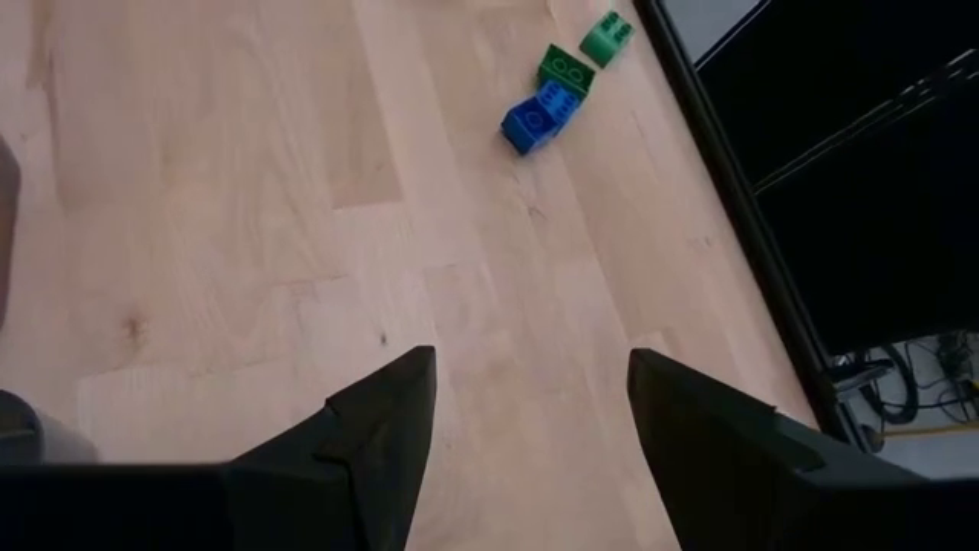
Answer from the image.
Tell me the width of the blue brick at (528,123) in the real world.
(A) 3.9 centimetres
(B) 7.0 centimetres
A

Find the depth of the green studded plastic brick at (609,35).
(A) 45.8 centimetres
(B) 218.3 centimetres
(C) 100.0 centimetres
A

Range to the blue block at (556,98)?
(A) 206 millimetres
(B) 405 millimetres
B

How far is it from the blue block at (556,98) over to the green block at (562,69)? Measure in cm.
3.2 centimetres.

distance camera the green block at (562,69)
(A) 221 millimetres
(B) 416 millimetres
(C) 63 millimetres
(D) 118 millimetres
B

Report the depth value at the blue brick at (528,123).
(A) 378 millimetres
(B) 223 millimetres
A

